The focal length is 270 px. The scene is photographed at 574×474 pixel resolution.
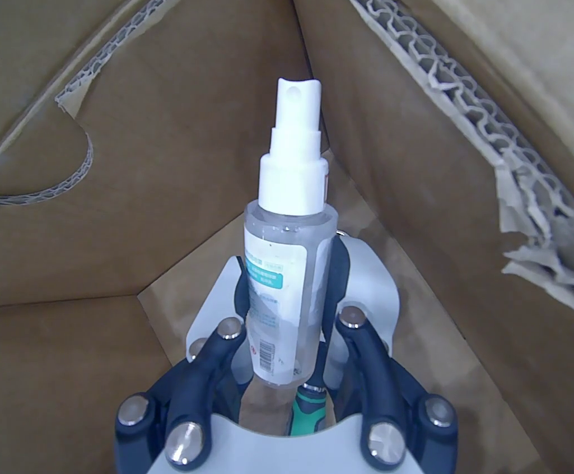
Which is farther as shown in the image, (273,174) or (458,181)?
(273,174)

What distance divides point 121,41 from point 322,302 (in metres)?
0.113

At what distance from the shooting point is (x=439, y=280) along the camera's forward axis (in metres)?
0.149

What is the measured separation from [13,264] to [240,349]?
140 millimetres

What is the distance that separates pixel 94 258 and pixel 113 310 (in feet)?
0.232

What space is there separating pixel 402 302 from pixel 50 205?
208 mm

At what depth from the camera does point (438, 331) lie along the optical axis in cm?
17.9

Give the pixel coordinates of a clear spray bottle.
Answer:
(287, 254)

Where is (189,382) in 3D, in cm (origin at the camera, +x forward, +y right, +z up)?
(7.1, -2.5, -3.8)

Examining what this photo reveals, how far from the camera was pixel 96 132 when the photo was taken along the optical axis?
0.105 metres

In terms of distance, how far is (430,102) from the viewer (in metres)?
0.064

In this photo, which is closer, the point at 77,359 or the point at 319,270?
the point at 319,270

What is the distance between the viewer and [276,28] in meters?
0.103

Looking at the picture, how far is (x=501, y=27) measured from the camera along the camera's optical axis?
4.5 cm

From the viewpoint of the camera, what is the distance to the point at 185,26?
87mm

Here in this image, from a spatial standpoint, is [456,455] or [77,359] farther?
[77,359]

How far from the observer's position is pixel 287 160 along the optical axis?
0.090m

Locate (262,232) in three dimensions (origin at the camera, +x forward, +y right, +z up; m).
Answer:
(0.096, -0.009, 0.001)
